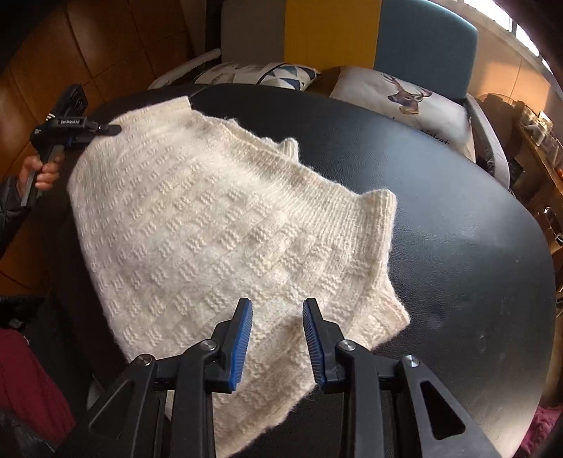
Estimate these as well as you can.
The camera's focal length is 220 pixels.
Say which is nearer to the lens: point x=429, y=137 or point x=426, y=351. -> point x=426, y=351
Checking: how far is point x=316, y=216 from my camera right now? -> 17.3 cm
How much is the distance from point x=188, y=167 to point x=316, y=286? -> 16.8 cm
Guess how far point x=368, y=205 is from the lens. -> 17.8 cm
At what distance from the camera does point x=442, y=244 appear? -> 17.8 cm
